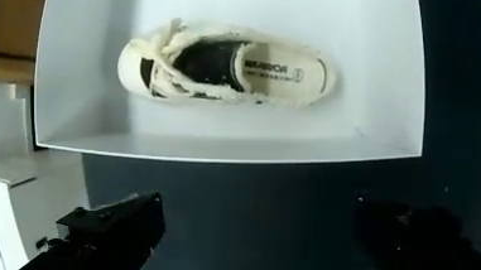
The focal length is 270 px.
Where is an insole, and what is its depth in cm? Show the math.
Position in the image: (279, 72)
Endpoints: (278, 97), (290, 50)
Size in the image = sqrt((290 - 278)**2 + (97 - 50)**2) = 49 px
Physical size ~ 5.9 cm
Depth = focal length * physical size / size in the image = 270 * 5.9 / 49 = 32.5 cm
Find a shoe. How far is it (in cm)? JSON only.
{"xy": [212, 61], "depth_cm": 26.6}
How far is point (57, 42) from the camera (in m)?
0.224
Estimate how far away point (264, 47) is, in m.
0.315
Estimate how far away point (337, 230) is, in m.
0.349
